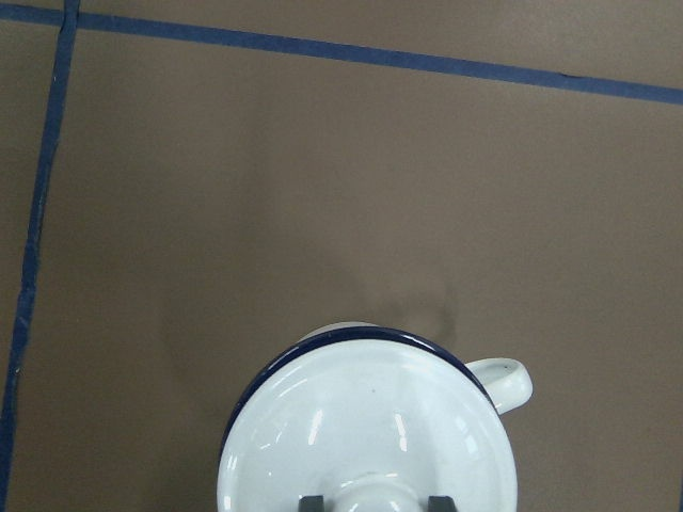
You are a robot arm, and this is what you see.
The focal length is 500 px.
The camera's distance to the spot at (61, 408) is greater than its distance to the white knobbed lid seen at (363, 428) by 4.8 inches.
The estimated depth of the spot at (134, 353) from the camera is 11.4 inches.
Looking through the camera, the spot at (332, 173) is about 11.7 inches away.
The distance from the camera to the spot at (479, 61) is 11.9 inches.
